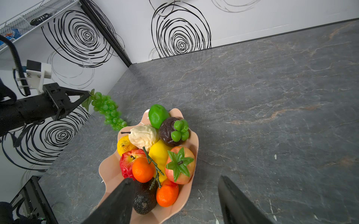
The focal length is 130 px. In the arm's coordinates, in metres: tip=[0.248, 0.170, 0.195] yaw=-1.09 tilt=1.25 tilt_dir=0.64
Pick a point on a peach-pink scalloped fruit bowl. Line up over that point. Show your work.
Peach-pink scalloped fruit bowl: pixel (109, 170)
Spot straight below the gripper: (219, 212)
Error right in the picture: about -0.238 m
Error up in the picture: about 0.084 m
Picture right, in the arm's axes = (cos(yaw), sin(yaw)) = (cos(-1.09), sin(-1.09)) = (0.462, -0.887)
Picture up, in the arm's axes = (-sin(yaw), cos(yaw)) = (0.887, 0.462)
Move = error right * picture right + error up * picture up = -0.238 * (0.462, -0.887) + 0.084 * (0.887, 0.462) = (-0.035, 0.250) m
New position = tip + move = (0.248, 0.170) + (-0.035, 0.250) = (0.213, 0.420) m
Length of the move = sqrt((-0.035)^2 + 0.250^2) = 0.252 m
Lined up before moving (within 0.02 m)? 0.252 >= 0.02, so no
